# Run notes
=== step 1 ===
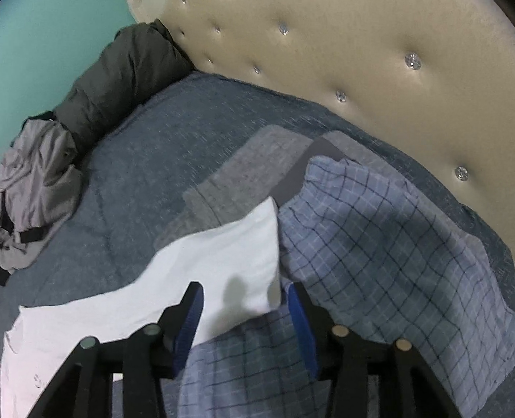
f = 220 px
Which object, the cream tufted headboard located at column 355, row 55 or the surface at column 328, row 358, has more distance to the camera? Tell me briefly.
I think the cream tufted headboard located at column 355, row 55.
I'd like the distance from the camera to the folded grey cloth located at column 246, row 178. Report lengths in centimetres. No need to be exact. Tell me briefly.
Somewhere near 21 cm.
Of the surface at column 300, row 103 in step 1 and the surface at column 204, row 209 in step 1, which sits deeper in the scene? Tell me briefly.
The surface at column 300, row 103 in step 1, it's more distant.
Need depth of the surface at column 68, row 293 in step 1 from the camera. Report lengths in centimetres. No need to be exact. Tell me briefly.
29 cm or so.
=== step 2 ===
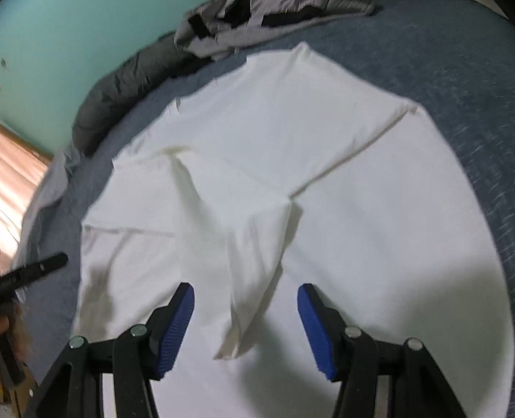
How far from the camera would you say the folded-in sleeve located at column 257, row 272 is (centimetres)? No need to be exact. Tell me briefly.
The depth is 14 cm.
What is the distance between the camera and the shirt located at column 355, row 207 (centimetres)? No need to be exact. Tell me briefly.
I'd say 13 cm.
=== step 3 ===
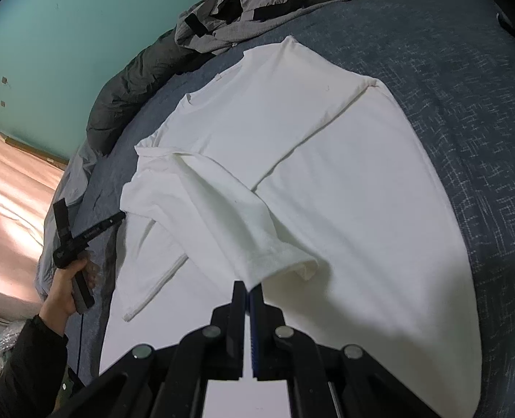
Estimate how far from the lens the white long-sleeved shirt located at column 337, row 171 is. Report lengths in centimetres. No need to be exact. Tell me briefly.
The white long-sleeved shirt located at column 337, row 171 sits about 18 cm away.
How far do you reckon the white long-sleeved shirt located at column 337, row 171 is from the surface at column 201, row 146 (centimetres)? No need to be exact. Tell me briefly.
roughly 21 cm
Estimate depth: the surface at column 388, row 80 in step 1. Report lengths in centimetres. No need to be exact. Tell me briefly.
19 cm from the camera.
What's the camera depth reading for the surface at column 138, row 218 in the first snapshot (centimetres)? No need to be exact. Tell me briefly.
About 33 cm.
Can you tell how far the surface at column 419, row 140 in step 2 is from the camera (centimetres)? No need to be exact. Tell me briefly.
About 13 cm.
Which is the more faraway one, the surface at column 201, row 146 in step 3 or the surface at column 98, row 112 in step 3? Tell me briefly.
the surface at column 98, row 112 in step 3
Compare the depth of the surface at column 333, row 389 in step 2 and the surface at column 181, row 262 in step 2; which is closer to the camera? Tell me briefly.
The nearer one is the surface at column 333, row 389 in step 2.
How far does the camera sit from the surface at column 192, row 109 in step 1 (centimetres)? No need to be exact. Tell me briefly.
It's roughly 45 cm from the lens.
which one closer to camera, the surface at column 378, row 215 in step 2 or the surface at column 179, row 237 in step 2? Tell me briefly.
It looks like the surface at column 378, row 215 in step 2 is nearer.
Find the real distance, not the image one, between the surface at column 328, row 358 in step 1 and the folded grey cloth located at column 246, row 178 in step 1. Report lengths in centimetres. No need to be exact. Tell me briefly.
That's roughly 17 cm.
